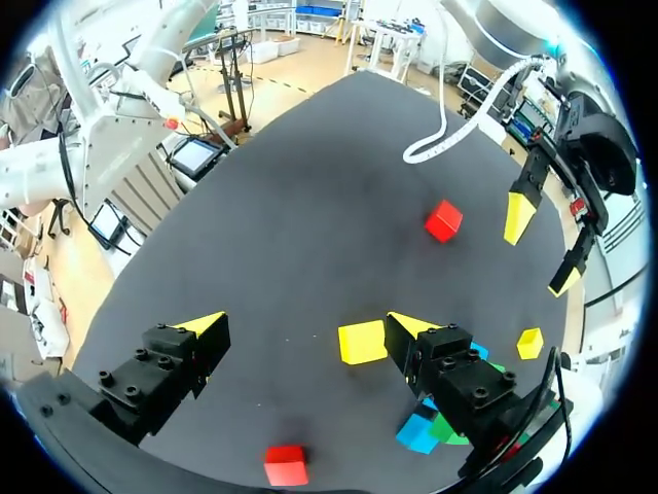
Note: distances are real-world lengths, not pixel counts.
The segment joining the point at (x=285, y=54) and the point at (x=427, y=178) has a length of 122.4in.
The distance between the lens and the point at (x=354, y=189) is 9.4in.
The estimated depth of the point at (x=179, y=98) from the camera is 11.4in.
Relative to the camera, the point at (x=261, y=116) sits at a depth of 57.7in.
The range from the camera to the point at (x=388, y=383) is 6.1in.
